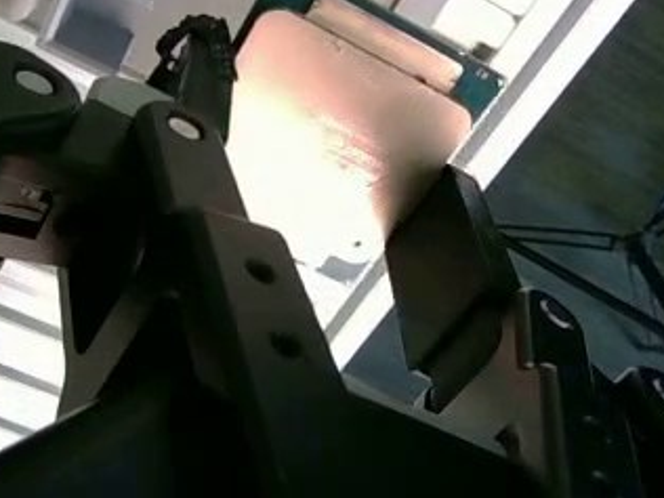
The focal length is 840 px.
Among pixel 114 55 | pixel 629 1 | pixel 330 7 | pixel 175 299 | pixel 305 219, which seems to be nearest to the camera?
pixel 175 299

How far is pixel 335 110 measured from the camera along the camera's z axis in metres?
0.147

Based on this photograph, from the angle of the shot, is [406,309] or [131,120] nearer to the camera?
[131,120]

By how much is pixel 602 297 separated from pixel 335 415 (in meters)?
1.174

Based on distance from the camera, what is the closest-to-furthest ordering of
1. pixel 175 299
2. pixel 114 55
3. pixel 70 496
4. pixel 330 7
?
1. pixel 70 496
2. pixel 175 299
3. pixel 330 7
4. pixel 114 55

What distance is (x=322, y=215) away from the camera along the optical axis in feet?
0.524

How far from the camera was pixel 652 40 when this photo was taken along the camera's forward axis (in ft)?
4.117

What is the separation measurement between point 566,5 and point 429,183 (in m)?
0.226

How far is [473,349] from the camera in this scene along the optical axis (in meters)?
0.131

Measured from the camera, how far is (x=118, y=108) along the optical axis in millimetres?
117

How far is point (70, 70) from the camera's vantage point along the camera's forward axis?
35.1 centimetres

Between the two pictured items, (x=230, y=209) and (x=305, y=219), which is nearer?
(x=230, y=209)

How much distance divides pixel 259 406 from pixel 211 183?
0.123 ft

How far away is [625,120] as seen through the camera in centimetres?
133.4

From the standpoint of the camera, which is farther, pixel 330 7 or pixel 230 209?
pixel 330 7

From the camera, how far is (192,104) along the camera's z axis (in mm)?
127

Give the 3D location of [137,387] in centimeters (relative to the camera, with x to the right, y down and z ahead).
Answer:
(-1.9, 1.3, 8.0)

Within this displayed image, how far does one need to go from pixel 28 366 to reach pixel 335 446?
41.5 centimetres

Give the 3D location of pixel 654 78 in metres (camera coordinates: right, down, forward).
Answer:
(0.491, -0.261, 1.291)

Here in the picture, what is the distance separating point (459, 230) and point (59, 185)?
0.229 ft

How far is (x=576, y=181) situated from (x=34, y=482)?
1.404 metres

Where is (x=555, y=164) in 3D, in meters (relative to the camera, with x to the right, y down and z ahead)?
(0.361, -0.138, 1.375)

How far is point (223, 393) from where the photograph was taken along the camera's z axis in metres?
0.077
